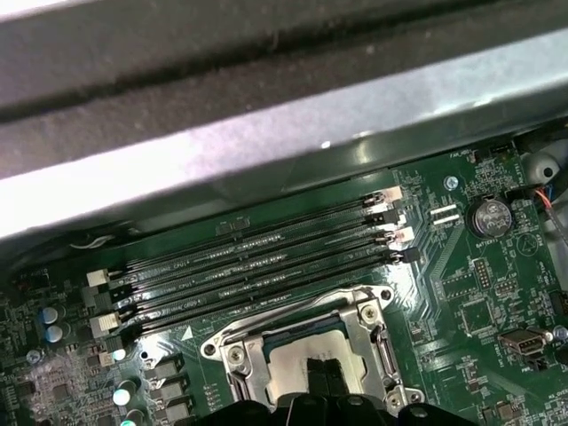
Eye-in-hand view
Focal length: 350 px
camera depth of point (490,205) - 18.4cm
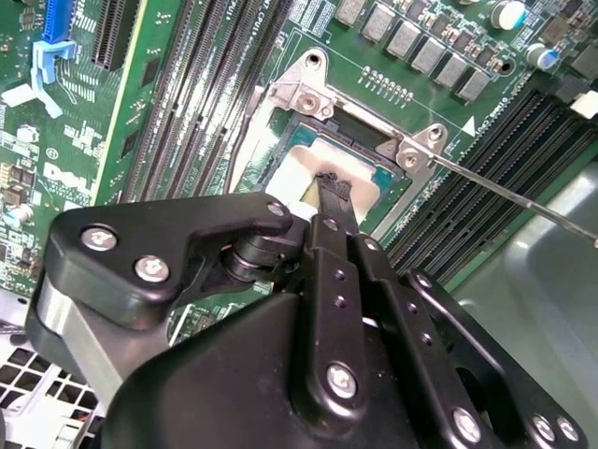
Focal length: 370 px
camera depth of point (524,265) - 16.5cm
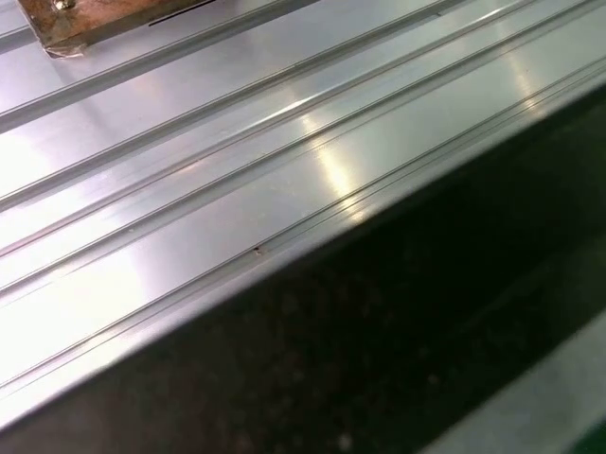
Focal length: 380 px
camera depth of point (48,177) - 18.9cm
